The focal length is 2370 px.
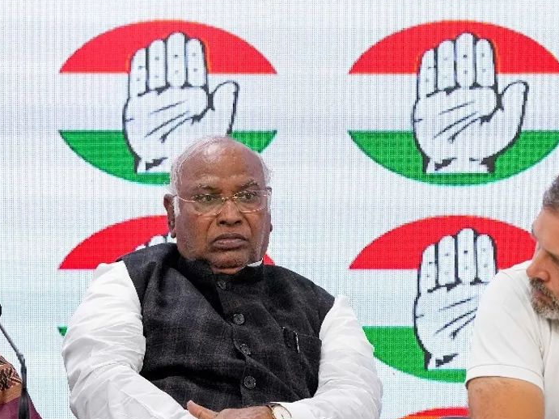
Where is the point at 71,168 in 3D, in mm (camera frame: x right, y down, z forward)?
(-643, -126, 7326)

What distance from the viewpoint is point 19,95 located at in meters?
7.29

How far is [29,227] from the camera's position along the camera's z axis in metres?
7.32

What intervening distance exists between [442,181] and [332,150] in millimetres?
360

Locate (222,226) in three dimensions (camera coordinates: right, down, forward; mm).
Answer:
(-153, 45, 6398)

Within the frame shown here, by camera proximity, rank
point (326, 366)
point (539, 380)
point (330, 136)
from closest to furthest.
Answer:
point (539, 380) → point (326, 366) → point (330, 136)

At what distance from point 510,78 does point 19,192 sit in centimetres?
157

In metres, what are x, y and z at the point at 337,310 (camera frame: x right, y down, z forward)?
(0.16, 0.28, 6.59)

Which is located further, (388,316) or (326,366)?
(388,316)

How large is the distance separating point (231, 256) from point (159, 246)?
31 cm

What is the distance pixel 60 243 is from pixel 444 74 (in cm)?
131

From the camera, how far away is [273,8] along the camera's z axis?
7.40m

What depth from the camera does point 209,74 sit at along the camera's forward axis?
7.36 meters

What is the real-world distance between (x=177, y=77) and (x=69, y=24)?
0.37 m

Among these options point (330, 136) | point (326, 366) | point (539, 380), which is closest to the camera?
point (539, 380)

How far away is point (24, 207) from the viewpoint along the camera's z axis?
288 inches

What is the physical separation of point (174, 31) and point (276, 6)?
0.33 meters

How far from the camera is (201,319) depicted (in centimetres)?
613

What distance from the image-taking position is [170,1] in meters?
7.36

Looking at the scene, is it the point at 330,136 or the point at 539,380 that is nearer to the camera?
the point at 539,380

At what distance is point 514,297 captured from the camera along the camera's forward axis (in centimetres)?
540

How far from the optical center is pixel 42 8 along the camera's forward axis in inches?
288

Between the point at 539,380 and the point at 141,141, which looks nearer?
the point at 539,380
